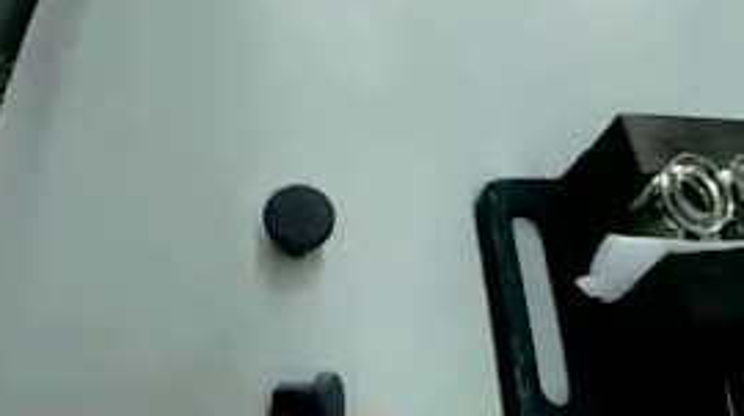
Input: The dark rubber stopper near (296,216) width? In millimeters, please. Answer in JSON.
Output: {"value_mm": 18}
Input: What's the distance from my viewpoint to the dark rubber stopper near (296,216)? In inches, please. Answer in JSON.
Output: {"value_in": 5.9}
